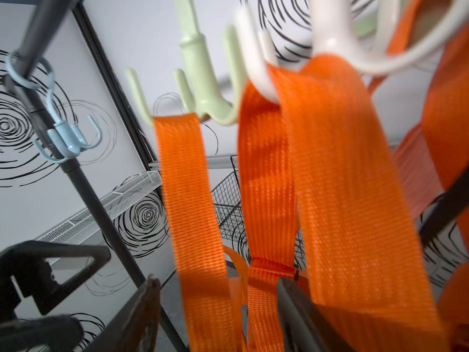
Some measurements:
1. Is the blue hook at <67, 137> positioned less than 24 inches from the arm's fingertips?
yes
